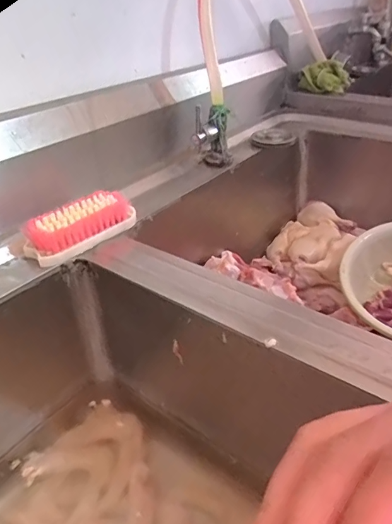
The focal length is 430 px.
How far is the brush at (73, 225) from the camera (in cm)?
52.4
